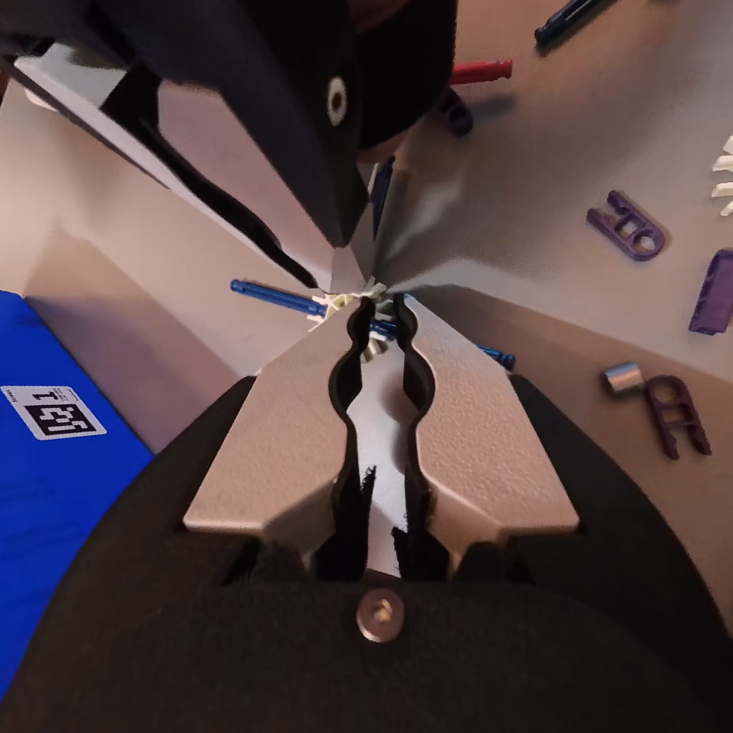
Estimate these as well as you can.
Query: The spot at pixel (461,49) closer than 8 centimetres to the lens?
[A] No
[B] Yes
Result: [A]
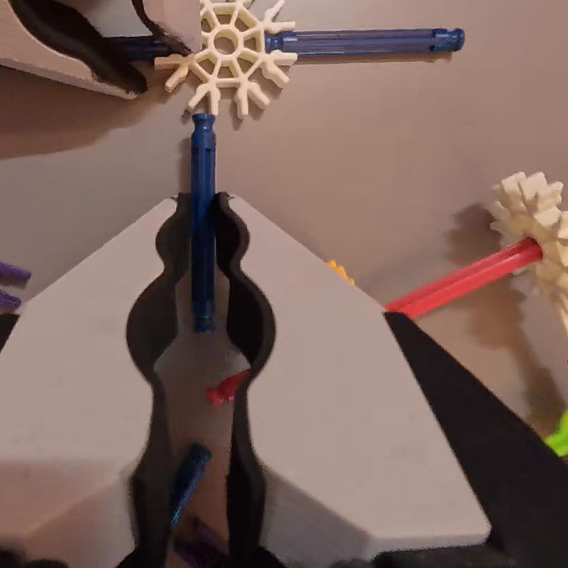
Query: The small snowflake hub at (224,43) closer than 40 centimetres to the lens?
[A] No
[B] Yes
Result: [B]
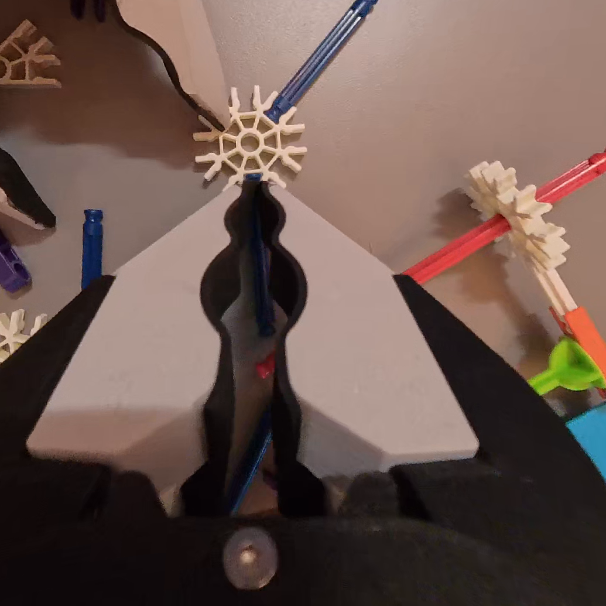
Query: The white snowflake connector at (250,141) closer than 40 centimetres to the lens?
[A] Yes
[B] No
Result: [A]
